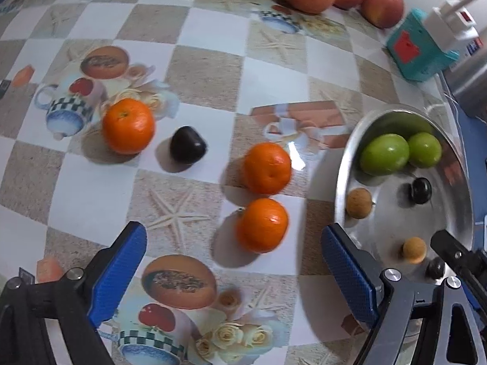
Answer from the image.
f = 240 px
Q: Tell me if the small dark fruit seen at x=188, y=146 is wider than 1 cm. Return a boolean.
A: true
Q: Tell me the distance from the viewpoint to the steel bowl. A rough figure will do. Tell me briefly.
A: It's about 19 cm away.
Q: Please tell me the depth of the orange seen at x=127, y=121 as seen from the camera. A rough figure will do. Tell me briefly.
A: It's 15 cm away.
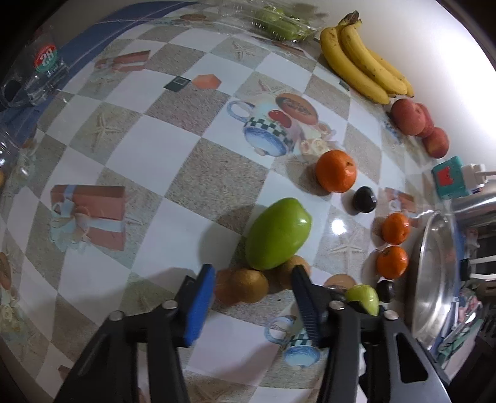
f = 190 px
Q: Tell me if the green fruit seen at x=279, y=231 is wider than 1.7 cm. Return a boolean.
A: true
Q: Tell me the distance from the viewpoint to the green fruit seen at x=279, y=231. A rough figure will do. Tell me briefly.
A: It's about 12 cm away.
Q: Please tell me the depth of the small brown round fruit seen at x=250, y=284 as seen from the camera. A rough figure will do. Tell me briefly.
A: It's 12 cm away.
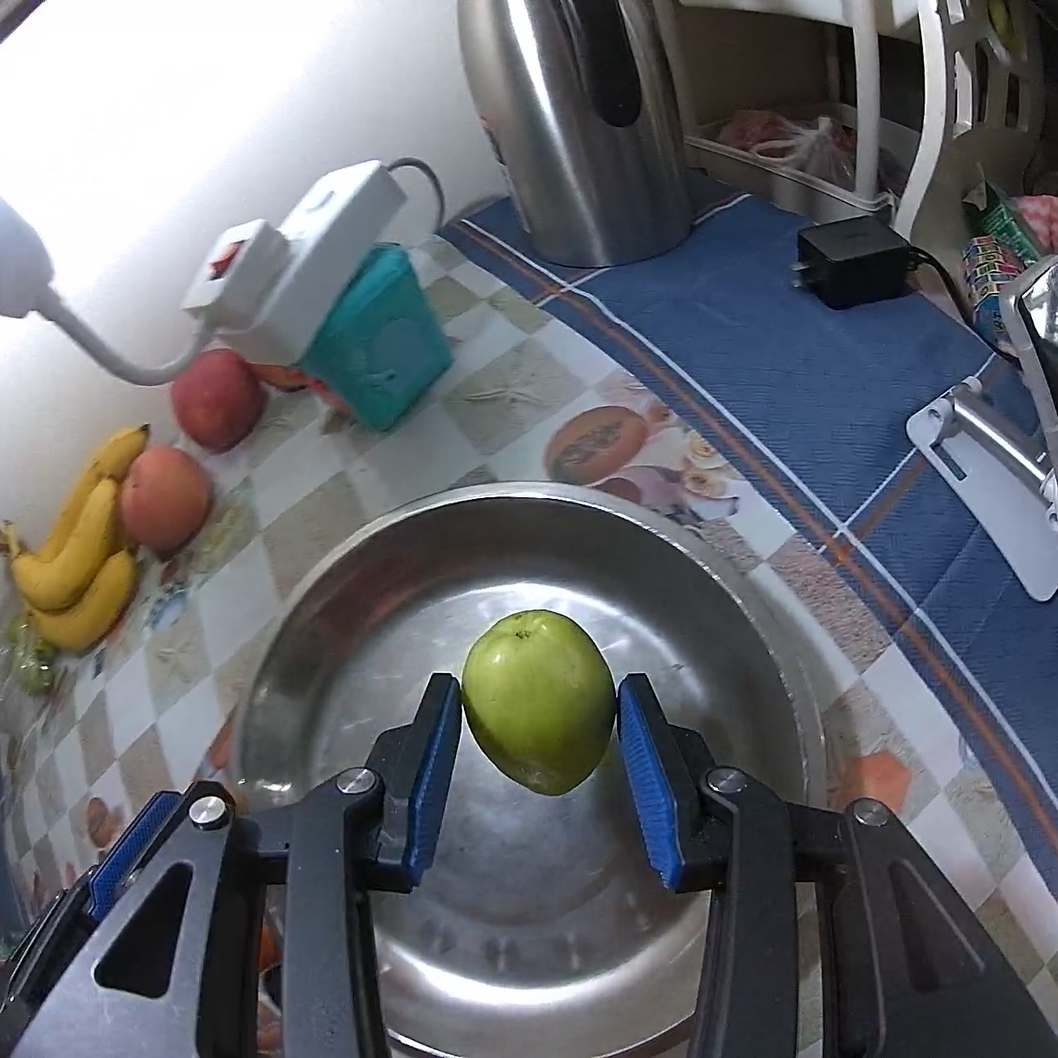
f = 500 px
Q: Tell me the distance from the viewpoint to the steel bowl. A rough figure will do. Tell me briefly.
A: It's about 15 cm away.
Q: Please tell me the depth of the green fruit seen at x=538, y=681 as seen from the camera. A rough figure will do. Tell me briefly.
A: It's 11 cm away.
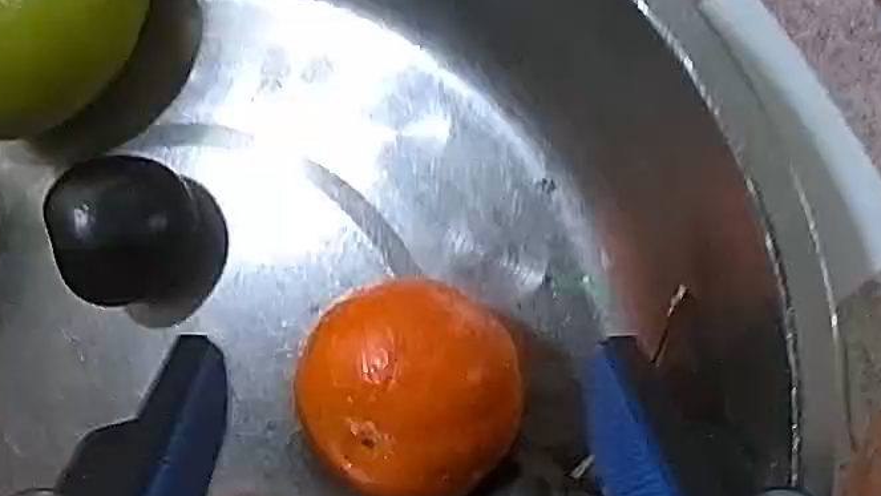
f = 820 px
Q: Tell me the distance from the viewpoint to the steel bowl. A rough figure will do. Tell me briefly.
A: It's about 15 cm away.
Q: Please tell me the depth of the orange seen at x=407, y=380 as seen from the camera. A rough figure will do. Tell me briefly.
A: It's 11 cm away.
